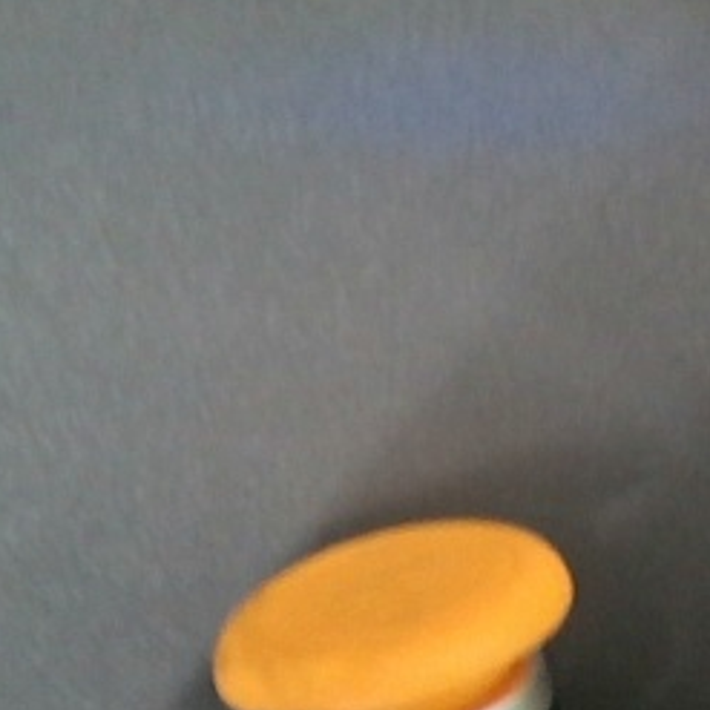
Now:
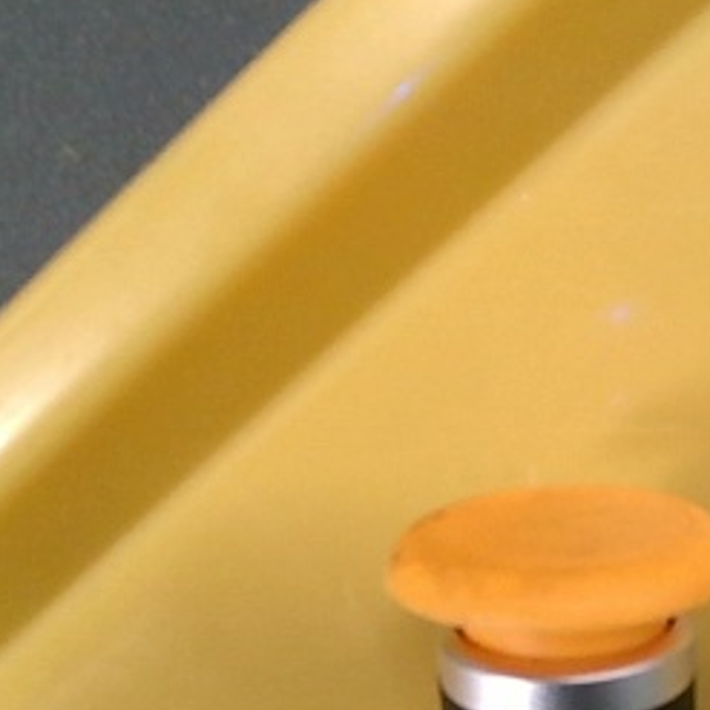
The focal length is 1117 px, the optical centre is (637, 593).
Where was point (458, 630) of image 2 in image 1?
moved
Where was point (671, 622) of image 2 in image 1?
moved
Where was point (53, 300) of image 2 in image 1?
out of view
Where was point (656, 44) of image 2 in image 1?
out of view
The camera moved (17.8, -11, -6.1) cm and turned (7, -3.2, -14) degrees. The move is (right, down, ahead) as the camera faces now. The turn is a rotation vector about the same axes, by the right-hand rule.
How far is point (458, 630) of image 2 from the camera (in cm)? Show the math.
Match in image 1: it moved, so can't triangulate
Depth: about 11.9 cm
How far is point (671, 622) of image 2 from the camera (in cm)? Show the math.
Match in image 1: it moved, so can't triangulate
Depth: about 12.0 cm
